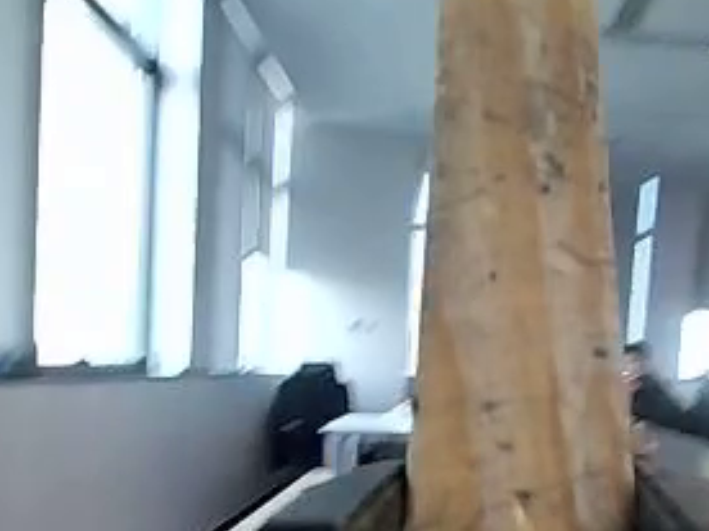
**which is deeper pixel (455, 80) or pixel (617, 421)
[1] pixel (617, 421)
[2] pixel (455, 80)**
[2]

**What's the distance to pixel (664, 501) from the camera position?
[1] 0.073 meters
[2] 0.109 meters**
[1]

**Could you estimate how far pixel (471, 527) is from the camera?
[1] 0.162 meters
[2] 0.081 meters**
[2]

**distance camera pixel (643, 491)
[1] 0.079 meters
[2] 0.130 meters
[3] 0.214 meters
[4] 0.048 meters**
[1]

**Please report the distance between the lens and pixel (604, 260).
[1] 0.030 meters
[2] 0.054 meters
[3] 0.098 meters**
[3]

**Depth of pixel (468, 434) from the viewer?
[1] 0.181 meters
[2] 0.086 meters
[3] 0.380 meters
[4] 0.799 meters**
[2]

